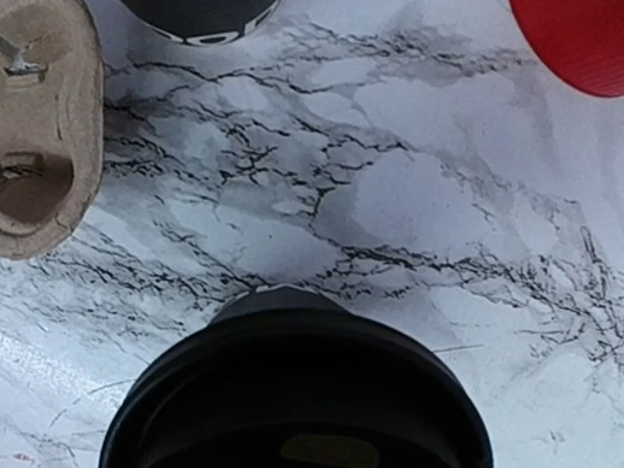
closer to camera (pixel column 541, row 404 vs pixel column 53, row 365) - Pixel column 53, row 365
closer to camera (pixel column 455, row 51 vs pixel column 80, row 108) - Pixel column 80, row 108
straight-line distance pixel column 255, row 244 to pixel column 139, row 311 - 0.059 meters
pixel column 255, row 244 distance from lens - 0.206 meters
